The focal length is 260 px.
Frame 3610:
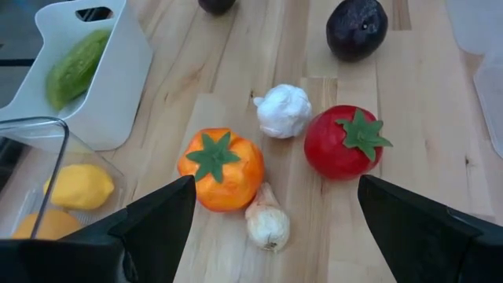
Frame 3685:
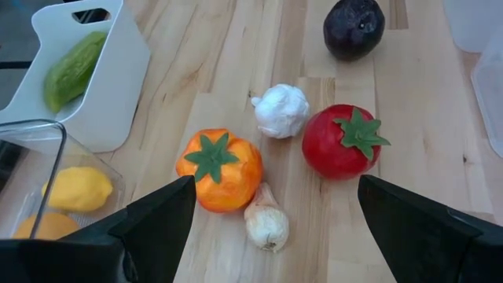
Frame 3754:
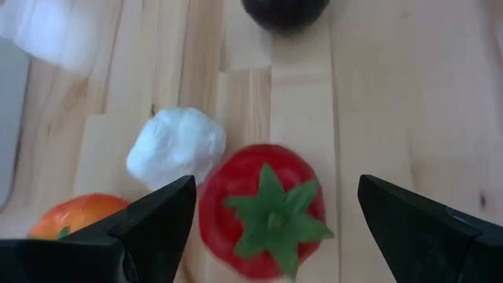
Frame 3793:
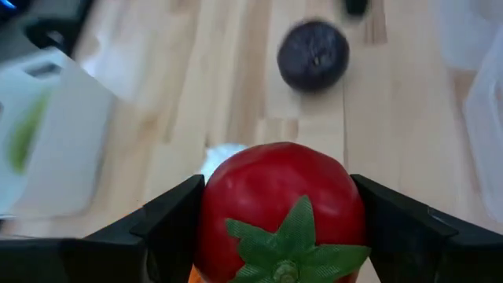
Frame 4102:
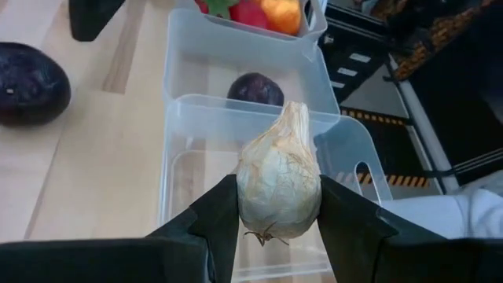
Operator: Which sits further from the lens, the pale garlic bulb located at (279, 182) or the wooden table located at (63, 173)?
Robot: It would be the wooden table.
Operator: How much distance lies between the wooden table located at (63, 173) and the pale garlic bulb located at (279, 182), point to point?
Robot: Roughly 211 millimetres in a straight line.
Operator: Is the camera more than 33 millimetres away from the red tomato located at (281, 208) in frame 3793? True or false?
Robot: true
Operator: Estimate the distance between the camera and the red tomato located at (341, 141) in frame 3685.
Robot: About 201 millimetres from the camera.
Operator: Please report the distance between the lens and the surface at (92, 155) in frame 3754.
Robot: Its depth is about 223 millimetres.
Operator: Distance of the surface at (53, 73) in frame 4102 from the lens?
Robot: I'd say 203 millimetres.
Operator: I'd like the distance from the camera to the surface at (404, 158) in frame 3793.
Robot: I'd estimate 217 millimetres.
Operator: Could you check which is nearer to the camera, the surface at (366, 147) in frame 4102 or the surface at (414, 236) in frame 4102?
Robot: Going with the surface at (414, 236) in frame 4102.
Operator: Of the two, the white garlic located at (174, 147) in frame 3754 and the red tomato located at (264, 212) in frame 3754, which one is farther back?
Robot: The white garlic is more distant.
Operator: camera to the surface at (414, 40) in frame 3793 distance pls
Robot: The surface at (414, 40) in frame 3793 sits about 251 millimetres away.
